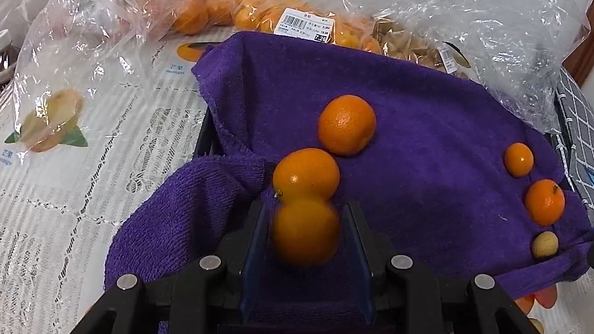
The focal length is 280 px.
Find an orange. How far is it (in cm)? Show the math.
Position in the image: (346, 128)
Endpoints: (327, 105), (366, 145)
Size in the image = √((366 - 327)² + (145 - 105)²) = 56 px
Real size ≈ 3.6 cm
Distance = focal length · real size / size in the image = 280 · 3.6 / 56 = 18.0 cm
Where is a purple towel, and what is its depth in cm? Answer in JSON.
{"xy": [429, 182], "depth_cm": 19.3}
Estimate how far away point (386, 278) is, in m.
0.073
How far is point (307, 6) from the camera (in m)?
0.294
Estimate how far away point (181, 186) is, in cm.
11.2
